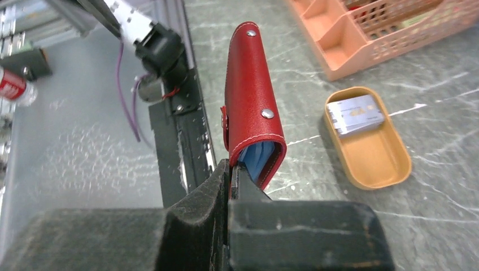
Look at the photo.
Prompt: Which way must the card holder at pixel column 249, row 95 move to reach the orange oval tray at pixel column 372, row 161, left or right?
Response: right

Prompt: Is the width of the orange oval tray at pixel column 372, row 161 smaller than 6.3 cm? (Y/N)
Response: N

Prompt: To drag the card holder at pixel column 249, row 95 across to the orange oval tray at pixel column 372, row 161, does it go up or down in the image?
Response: down

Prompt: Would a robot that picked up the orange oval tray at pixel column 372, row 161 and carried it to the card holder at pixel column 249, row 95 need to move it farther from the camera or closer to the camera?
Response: closer

